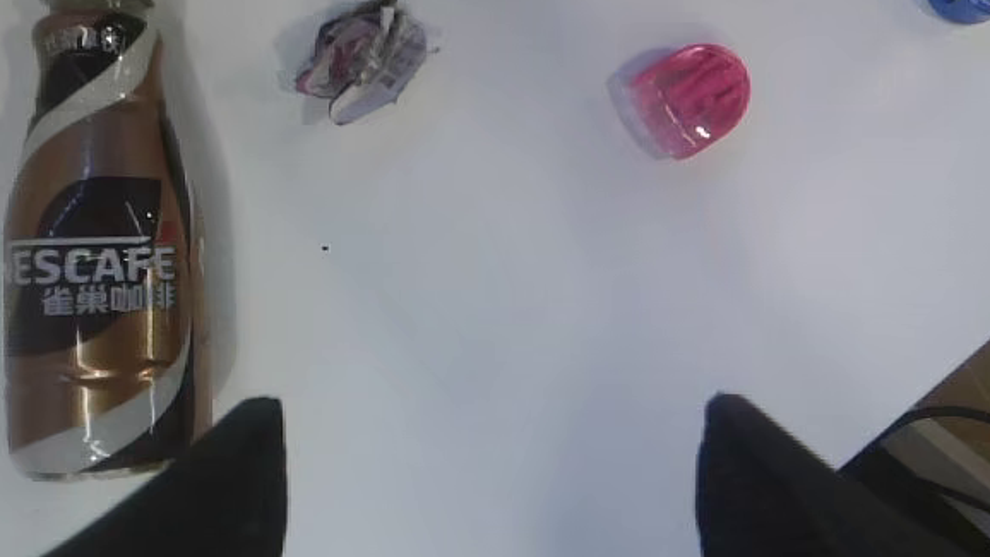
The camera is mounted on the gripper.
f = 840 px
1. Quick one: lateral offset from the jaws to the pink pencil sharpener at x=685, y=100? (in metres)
right: 0.074
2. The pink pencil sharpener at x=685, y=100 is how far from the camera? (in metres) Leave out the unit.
0.316
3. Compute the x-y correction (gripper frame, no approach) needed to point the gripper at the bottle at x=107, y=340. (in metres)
left: 0.109, then down: 0.042
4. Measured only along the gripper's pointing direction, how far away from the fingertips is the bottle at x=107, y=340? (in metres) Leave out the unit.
0.113
